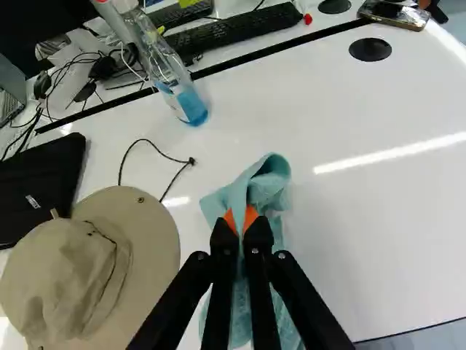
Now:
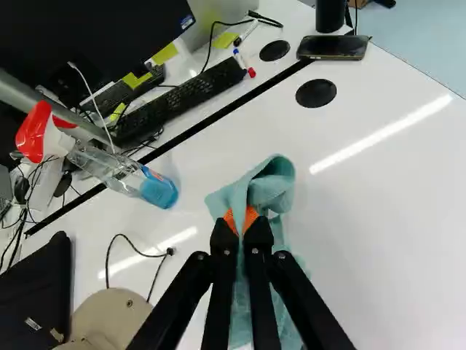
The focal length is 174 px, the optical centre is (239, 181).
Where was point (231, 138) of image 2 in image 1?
[274, 75]
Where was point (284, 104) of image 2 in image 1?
[334, 54]
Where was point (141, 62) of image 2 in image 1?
out of view
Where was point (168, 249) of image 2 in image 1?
[190, 159]
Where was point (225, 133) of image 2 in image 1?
[268, 69]
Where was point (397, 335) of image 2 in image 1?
[410, 263]
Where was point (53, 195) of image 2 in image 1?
[73, 99]
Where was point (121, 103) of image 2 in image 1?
[162, 26]
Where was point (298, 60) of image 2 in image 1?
[357, 18]
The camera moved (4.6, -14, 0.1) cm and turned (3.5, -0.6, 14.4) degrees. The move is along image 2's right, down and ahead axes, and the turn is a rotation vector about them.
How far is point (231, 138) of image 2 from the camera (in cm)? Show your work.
Match in image 1: (274, 75)
Lens distortion: small
Without the rotation = (274, 75) rotated by (-3.5, 0.6, -14.4) degrees = (249, 84)
Shift in y = 84 - 138 = -54 px
Pixels from centre = 84 - 181 = -97 px
Depth = (focal length * move down - pixels from centre * move ahead) / shift = (174 * (-14) - (-97) * 0.1) / (-54) = (-2436 - (-9.7)) / (-54) = -2426.3 / (-54) = 44.9 cm
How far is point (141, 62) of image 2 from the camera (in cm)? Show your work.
Match in image 1: out of view, so can't triangulate
Depth by eye ≈ 45.5 cm
